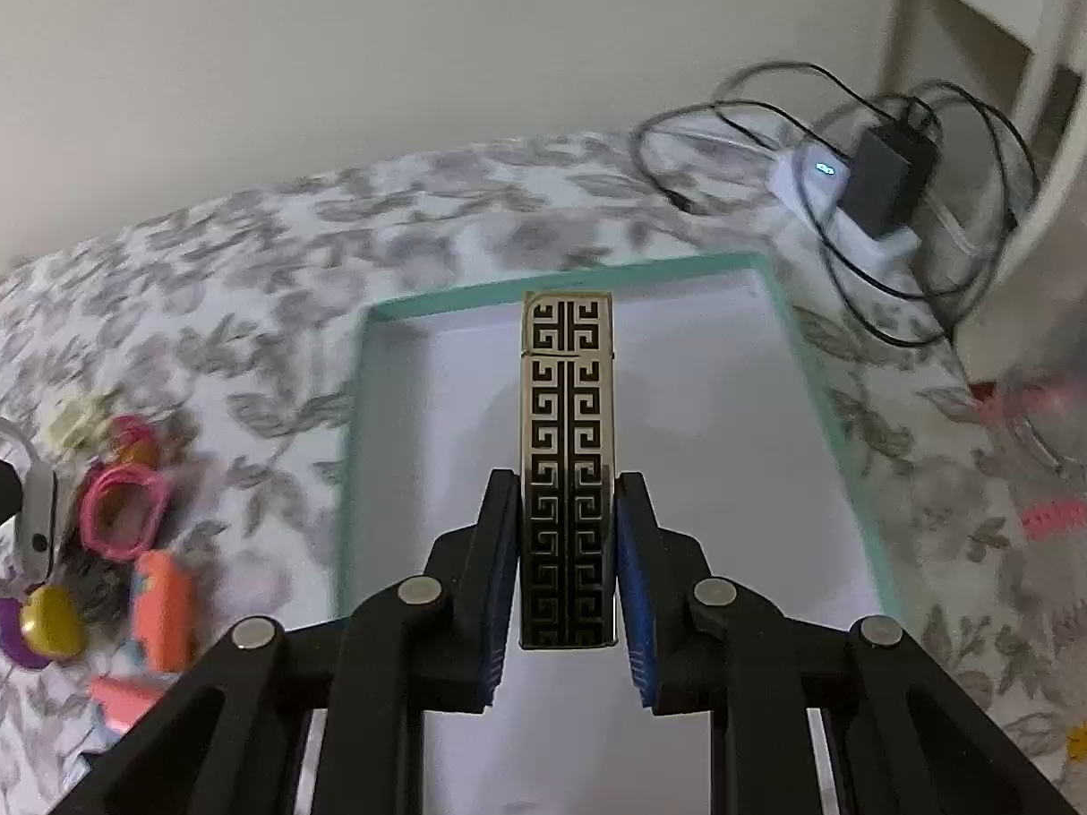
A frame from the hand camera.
Operator: What's the grasp width for the gold-and-black patterned bar located at 567,347? No need to be exact. Tell me briefly.
Robot: roughly 2 cm
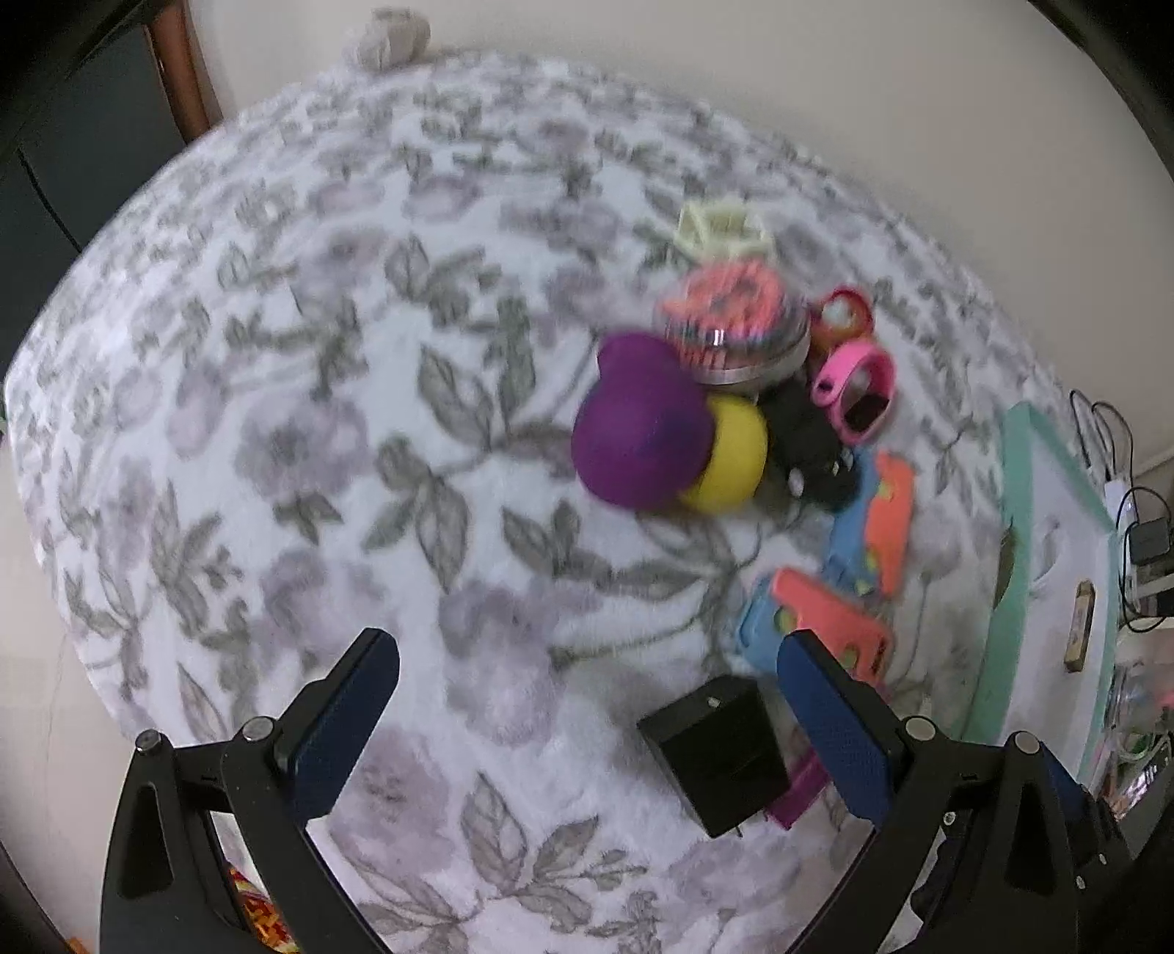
Operator: What's the grasp width for the purple ball located at 642,439? No need to be exact. Tell me briefly.
Robot: roughly 5 cm
